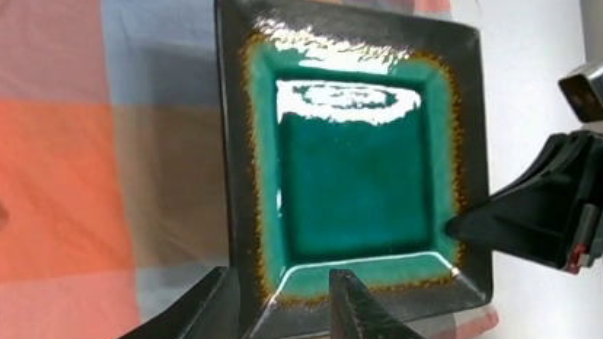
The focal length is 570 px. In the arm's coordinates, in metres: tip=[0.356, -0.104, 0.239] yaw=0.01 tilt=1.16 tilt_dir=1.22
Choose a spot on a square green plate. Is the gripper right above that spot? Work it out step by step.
Square green plate: pixel (350, 172)
Going straight down, the gripper lands at: (51, 289)
Error right in the picture ≈ 0.162 m
Error up in the picture ≈ 0.074 m
Picture right, in the arm's axes = (cos(yaw), sin(yaw)) = (cos(0.01), sin(0.01)) = (1.000, 0.010)
Picture up, in the arm's axes = (-sin(yaw), cos(yaw)) = (-0.010, 1.000)
Move = error right × picture right + error up × picture up = 0.162 × (1.000, 0.010) + 0.074 × (-0.010, 1.000) = (0.161, 0.076) m
Target = tip + move = (0.356, -0.104) + (0.161, 0.076) = (0.517, -0.028) m
Distance to move = √(0.161² + 0.076²) = 0.178 m
Lined up (within 0.02 m)? 0.178 ≥ 0.02, so no
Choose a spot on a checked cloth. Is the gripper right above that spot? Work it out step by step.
Checked cloth: pixel (51, 121)
Going straight down, the gripper lands at: (51, 289)
Error right in the picture ≈ -0.006 m
Error up in the picture ≈ 0.094 m
Picture right, in the arm's axes = (cos(yaw), sin(yaw)) = (cos(0.01), sin(0.01)) = (1.000, 0.010)
Picture up, in the arm's axes = (-sin(yaw), cos(yaw)) = (-0.010, 1.000)
Move = error right × picture right + error up × picture up = -0.006 × (1.000, 0.010) + 0.094 × (-0.010, 1.000) = (-0.007, 0.094) m
Target = tip + move = (0.356, -0.104) + (-0.007, 0.094) = (0.349, -0.010) m
Distance to move = √((-0.007)² + 0.094²) = 0.094 m
Lined up (within 0.02 m)? 0.094 ≥ 0.02, so no
